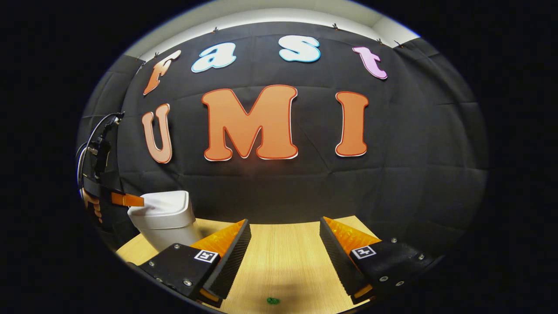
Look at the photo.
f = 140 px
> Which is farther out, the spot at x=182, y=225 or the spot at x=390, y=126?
spot at x=390, y=126
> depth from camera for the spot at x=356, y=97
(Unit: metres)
0.463
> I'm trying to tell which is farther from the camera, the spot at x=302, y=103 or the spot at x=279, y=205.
spot at x=279, y=205
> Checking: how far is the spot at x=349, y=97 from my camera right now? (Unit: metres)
0.463
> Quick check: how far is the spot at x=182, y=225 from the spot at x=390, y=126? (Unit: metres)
0.892
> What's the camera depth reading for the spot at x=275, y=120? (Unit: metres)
0.477
